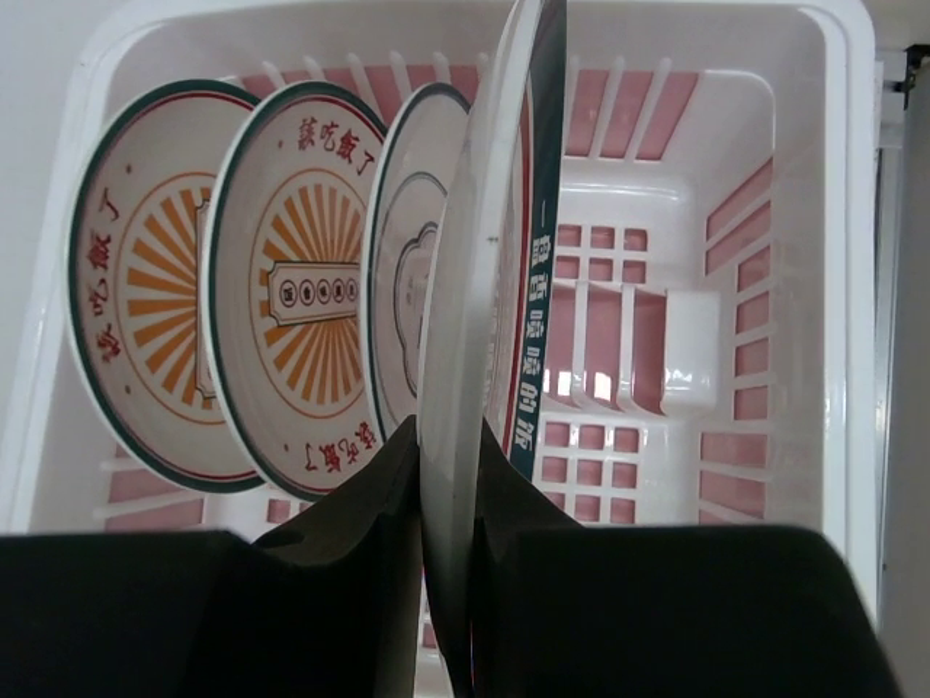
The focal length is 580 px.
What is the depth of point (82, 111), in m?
0.23
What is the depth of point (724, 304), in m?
0.28
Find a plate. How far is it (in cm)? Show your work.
Position in the image: (150, 175)
Edge pixels: (160, 88), (165, 476)
Span in pixels = sqrt((165 - 160)^2 + (476 - 88)^2) = 388 px
Actual span: about 14.5 cm
Depth = focal length * actual span / span in pixels = 580 * 14.5 / 388 = 21.7 cm
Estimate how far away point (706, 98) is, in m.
0.27
